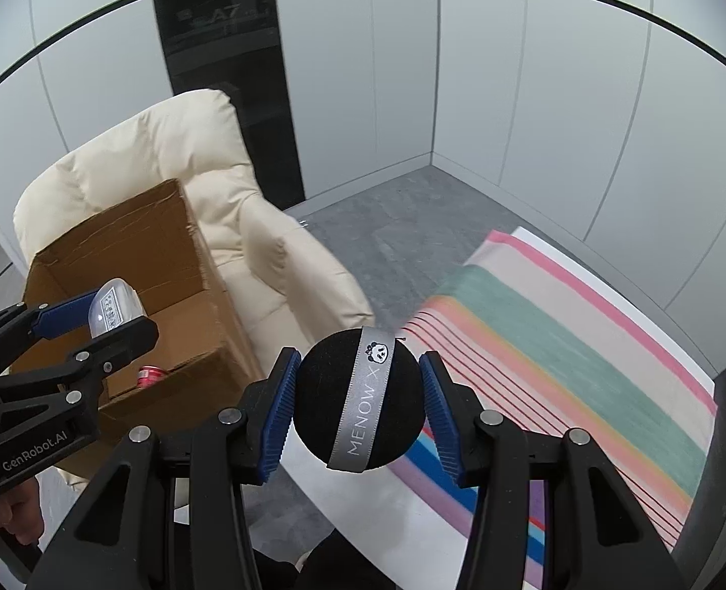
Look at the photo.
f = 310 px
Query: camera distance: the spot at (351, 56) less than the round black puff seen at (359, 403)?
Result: No
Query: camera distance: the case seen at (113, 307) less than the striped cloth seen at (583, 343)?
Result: Yes
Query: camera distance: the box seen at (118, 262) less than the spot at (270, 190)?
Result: Yes
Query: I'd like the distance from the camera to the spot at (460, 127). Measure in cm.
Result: 125 centimetres
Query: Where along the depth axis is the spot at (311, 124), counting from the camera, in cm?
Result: 102 centimetres
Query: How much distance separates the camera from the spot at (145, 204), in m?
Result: 0.34 metres
